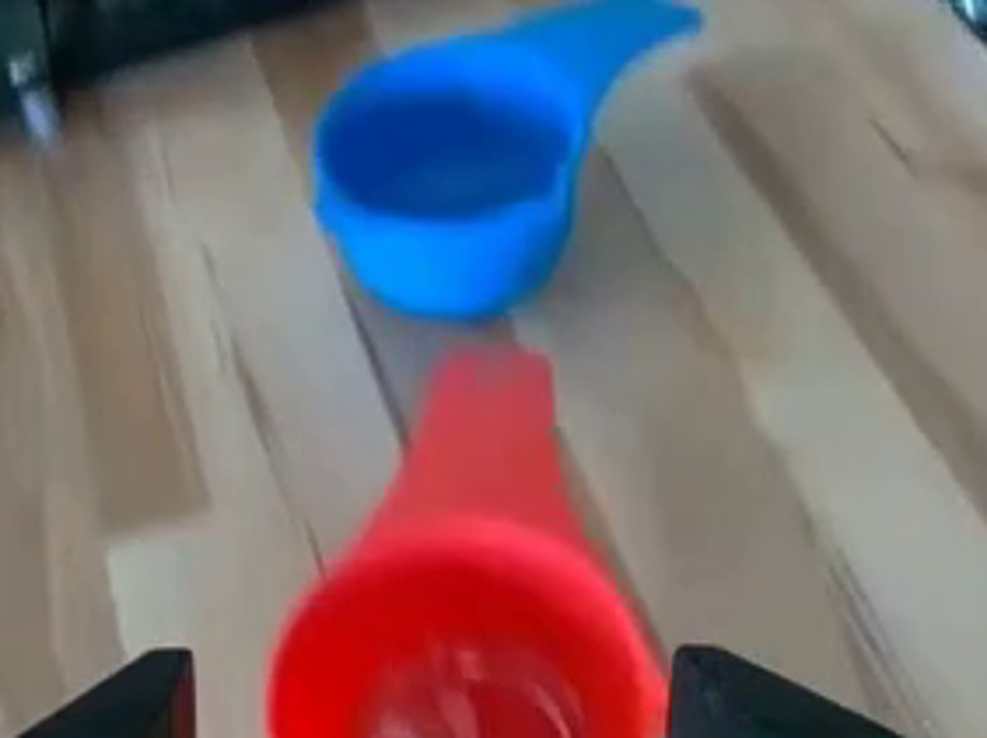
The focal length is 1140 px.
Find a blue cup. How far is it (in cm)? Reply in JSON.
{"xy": [439, 183], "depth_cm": 35.0}
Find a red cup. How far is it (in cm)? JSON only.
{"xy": [467, 725], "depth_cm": 27.1}
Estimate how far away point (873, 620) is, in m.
0.275
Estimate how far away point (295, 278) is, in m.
0.365
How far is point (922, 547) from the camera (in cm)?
28.2
